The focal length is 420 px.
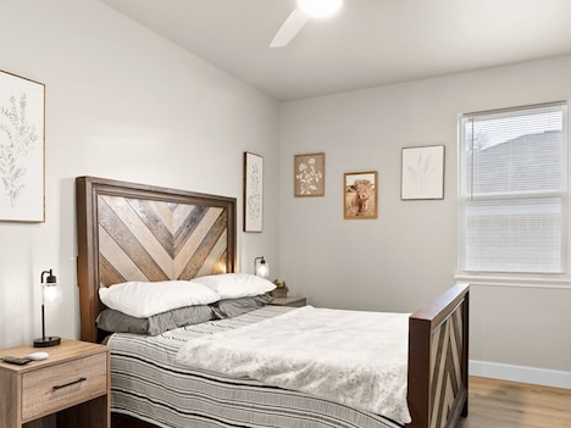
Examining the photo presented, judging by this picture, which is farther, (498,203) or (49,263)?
(498,203)

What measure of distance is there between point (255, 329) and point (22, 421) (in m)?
1.24

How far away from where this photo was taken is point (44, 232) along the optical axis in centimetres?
255

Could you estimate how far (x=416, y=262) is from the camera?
13.0 feet

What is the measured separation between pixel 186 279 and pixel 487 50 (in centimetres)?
306

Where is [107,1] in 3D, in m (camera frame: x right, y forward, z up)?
(-1.15, 2.91, 1.38)

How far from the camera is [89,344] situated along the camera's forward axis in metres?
2.34

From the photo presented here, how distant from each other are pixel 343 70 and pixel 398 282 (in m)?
2.06

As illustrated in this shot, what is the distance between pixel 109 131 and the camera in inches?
116

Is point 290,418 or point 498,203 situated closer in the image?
point 290,418

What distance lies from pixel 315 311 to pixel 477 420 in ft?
4.47

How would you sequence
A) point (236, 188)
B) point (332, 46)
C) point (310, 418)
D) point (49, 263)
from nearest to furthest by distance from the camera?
point (310, 418), point (49, 263), point (332, 46), point (236, 188)

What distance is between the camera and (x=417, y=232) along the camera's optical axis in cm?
398

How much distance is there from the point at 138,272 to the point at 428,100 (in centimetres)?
298

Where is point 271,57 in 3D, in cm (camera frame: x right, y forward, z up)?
(-11, 369, 133)

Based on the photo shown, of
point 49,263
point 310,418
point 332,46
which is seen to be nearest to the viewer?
point 310,418

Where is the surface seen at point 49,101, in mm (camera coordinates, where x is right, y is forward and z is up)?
(-1365, 2600, 649)

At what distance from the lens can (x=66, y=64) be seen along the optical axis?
2701mm

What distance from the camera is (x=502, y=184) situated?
3.66m

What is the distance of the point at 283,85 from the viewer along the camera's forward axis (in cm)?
437

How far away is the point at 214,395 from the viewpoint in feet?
7.04

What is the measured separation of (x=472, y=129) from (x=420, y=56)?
2.80 feet

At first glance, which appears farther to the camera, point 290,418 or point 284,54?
point 284,54
